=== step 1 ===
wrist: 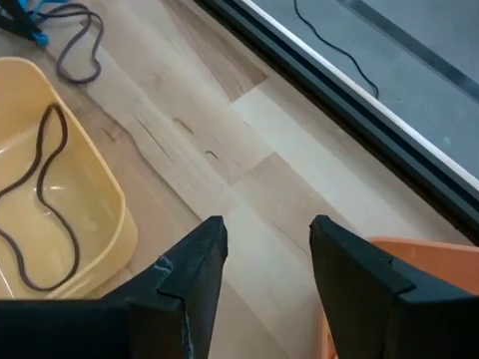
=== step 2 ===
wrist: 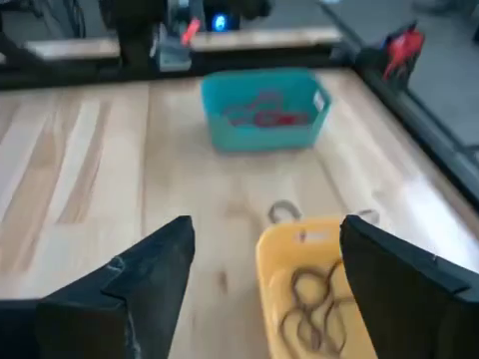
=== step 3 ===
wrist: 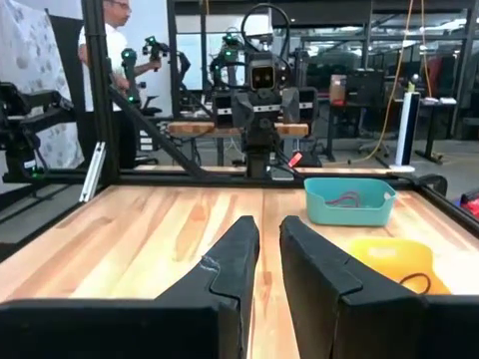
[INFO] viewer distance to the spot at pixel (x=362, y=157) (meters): 3.90
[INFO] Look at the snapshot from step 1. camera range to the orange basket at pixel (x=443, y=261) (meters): 0.16
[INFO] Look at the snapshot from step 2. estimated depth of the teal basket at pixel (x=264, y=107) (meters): 0.46
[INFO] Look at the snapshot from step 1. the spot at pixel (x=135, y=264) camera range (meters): 0.21
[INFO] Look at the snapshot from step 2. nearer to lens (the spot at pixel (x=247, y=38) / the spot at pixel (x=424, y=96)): spot at pixel (x=247, y=38)
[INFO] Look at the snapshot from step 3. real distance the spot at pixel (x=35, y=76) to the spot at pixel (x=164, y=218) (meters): 2.93
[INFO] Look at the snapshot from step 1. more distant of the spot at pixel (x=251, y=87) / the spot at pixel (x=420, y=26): spot at pixel (x=420, y=26)
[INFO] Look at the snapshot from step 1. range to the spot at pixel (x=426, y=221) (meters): 0.22
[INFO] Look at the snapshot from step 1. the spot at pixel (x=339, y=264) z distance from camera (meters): 0.08
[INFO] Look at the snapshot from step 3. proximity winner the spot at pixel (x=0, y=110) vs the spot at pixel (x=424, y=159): spot at pixel (x=0, y=110)
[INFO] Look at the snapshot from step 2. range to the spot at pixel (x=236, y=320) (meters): 0.26
